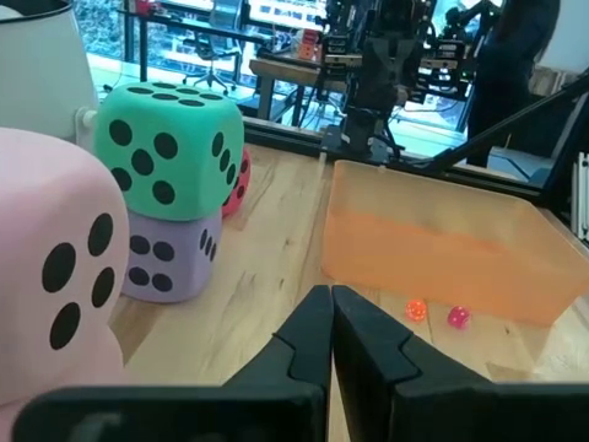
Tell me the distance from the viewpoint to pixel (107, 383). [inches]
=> Depth: 7.9 inches.
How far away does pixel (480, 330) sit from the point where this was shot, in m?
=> 0.358 meters.
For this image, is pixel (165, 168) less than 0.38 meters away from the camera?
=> Yes.
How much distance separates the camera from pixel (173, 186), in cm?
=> About 26.1 centimeters from the camera.
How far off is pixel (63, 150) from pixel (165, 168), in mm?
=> I get 102 millimeters.
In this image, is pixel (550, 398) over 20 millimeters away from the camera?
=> Yes.
